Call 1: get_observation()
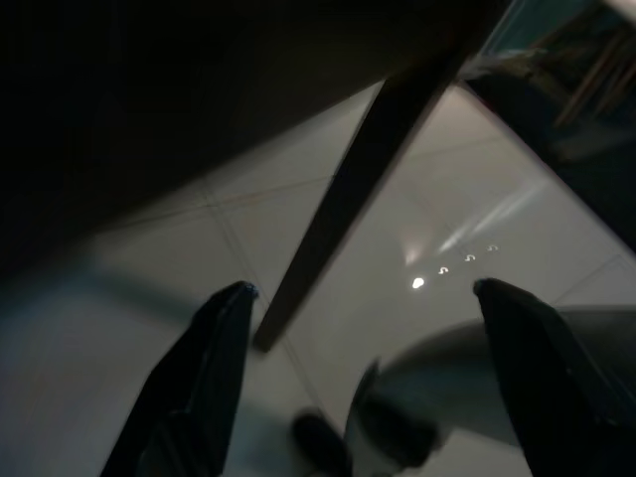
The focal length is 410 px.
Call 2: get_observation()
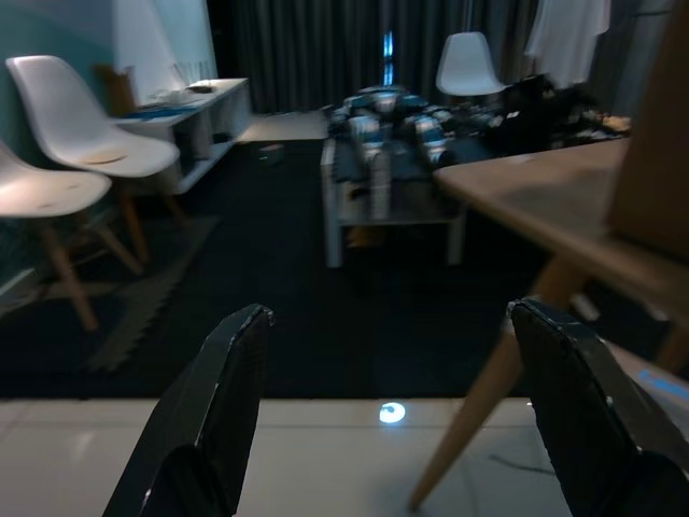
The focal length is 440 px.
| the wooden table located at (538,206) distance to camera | 46 centimeters |
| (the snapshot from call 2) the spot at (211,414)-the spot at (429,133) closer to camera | The spot at (211,414) |
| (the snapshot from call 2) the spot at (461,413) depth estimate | 72 centimeters |
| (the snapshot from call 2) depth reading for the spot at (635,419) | 7 centimeters |
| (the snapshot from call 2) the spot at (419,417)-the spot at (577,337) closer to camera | The spot at (577,337) |
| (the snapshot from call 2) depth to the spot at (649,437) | 7 centimeters |
